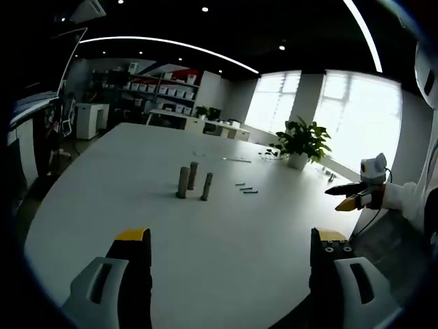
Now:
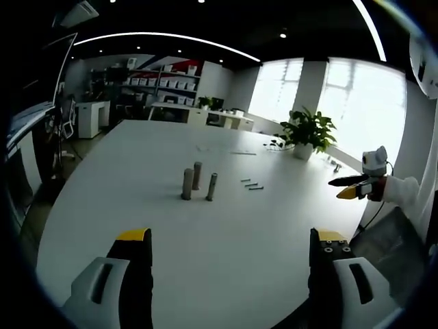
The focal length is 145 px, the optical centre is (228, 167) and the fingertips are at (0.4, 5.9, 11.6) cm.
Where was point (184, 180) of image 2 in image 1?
[180, 179]
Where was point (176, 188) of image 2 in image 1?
[171, 187]
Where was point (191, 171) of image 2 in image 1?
[188, 170]
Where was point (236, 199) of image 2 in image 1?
[231, 201]
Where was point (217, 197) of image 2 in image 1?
[212, 198]
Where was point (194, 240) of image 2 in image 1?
[188, 237]
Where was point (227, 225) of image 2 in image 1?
[222, 225]
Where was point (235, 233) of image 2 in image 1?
[230, 232]
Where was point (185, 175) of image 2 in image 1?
[181, 173]
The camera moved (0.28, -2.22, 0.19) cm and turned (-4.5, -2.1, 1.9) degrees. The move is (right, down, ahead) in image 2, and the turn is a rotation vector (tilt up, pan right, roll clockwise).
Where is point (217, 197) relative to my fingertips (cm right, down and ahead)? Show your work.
In image 1: (212, 198)
Lens distortion: small
Without the rotation = (212, 198) rotated by (4.5, 2.1, -1.9) degrees = (218, 187)
Parallax in y = 187 − 197 = -10 px
Pixels from centre = 187 − 167 = 20 px
Depth = (focal length × move down − pixels from centre × move ahead) ÷ parallax = (145 × (-2.22) − 20 × 0.19) ÷ (-10) = (-321.9 − 3.8) ÷ (-10) = -325.7 ÷ (-10) = 32.6 cm
Right of the camera = (x − centre x) × depth ÷ focal length = (217 − 228) × 32.6 ÷ 145 = -2.5 cm
Down from the camera = (y − centre y) × depth ÷ focal length = (197 − 167) × 32.6 ÷ 145 = 6.7 cm
From the fingertips = (right, down, depth) − fingertips = (-2.5, 6.7, 32.6) − (0.4, 5.9, 11.6) = (-2.9, 0.8, 21.0) cm
Between the fingers? no
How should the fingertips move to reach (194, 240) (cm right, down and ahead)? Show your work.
In image 1: (188, 237)
Lens distortion: significant, but it mostly cancels in the depth
Without the rotation = (188, 237) rotated by (4.5, 2.1, -1.9) degrees = (197, 224)
Parallax in y = 224 − 240 = -16 px
Pixels from centre = 224 − 167 = 57 px
Depth = (focal length × move down − pixels from centre × move ahead) ÷ parallax = (145 × (-2.22) − 57 × 0.19) ÷ (-16) = (-321.9 − 10.83) ÷ (-16) = -332.73 ÷ (-16) = 20.8 cm
Right of the camera ≈ -5.6 cm
Down from the camera ≈ 11.7 cm
From the fingertips = (right, down, depth) − fingertips = (-5.6, 11.7, 20.8) − (0.4, 5.9, 11.6) = (-6.0, 5.8, 9.2) cm
Between the fingers? no
